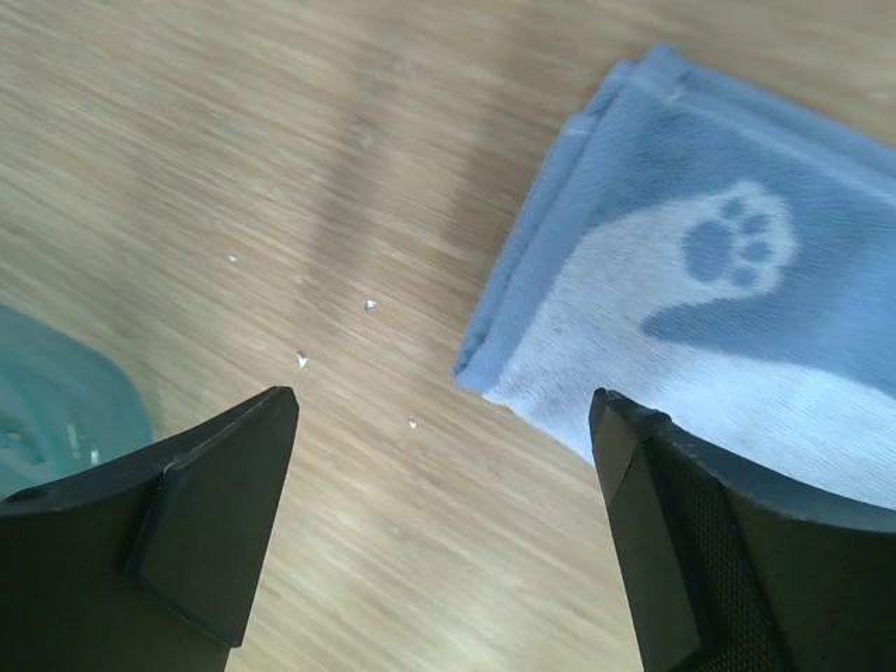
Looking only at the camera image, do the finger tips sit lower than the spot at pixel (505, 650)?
no
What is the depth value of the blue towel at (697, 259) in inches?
approx. 7.3in
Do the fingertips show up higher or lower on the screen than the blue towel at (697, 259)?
lower
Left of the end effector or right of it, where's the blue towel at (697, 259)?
right
